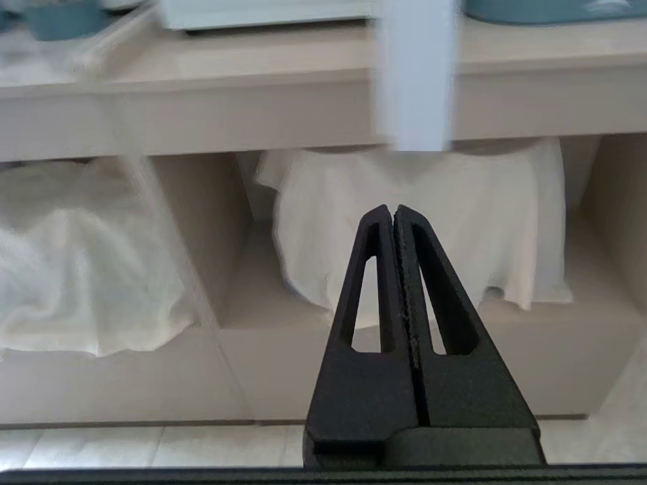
From the camera, how far is the surface at (371, 97)?
[a] 102.8 cm [b] 52.5 cm [c] 394.3 cm [d] 201.4 cm
Answer:
[b]
Which sits further from the lens, the surface at (34, 416) or the surface at (533, 168)?
[a] the surface at (533, 168) [b] the surface at (34, 416)
Answer:
[b]
How far from the camera would you say the surface at (74, 177) is?
[a] 49.2 cm [b] 95.9 cm
Answer:
[b]
